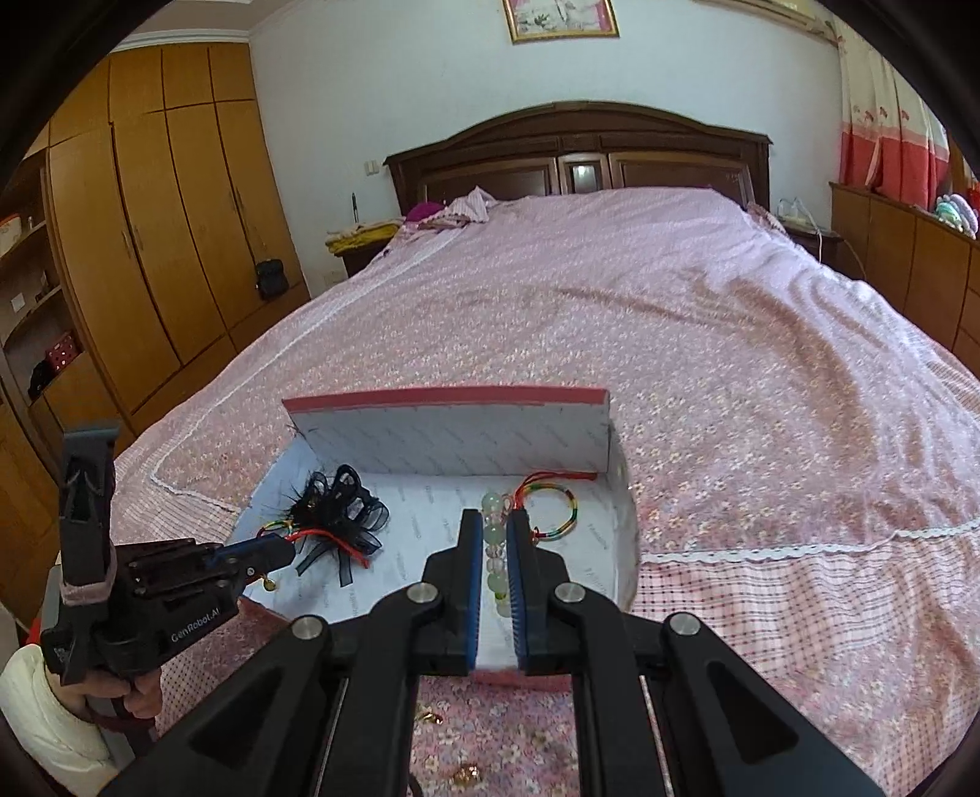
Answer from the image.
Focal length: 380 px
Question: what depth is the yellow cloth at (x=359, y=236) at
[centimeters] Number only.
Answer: 169.2

